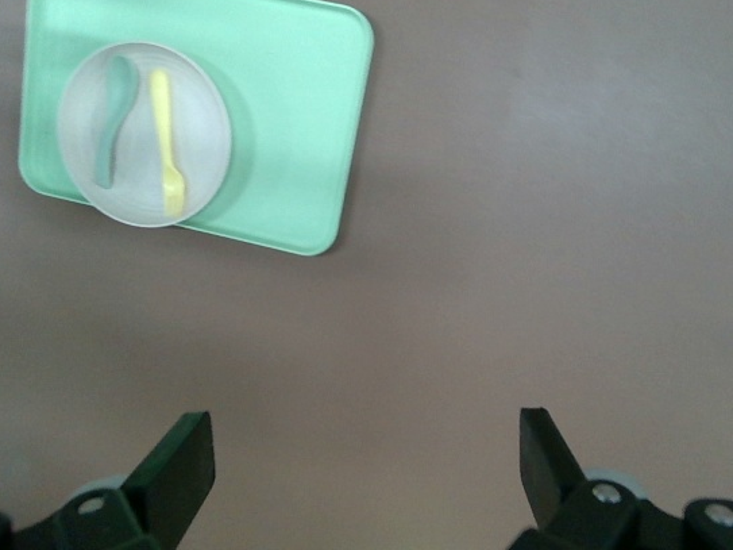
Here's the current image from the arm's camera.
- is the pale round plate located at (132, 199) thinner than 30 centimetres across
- yes
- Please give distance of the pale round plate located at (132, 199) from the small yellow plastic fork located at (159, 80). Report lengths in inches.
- Roughly 5.4 inches.
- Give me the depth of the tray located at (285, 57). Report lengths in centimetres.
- It's about 54.8 centimetres away.
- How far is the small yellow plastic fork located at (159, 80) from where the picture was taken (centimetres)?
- That's 56.1 centimetres.
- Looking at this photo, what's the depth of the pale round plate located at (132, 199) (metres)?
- Roughly 0.592 metres.
